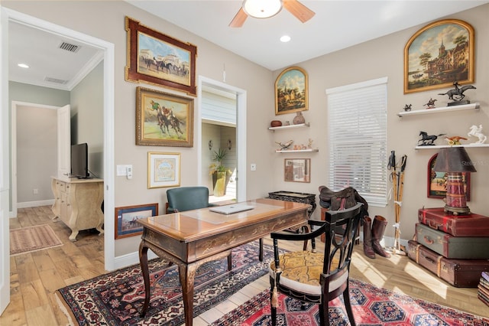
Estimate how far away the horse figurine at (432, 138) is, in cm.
316.5
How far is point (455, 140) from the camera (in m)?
2.86
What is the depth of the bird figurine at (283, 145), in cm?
469.9
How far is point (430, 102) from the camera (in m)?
3.15
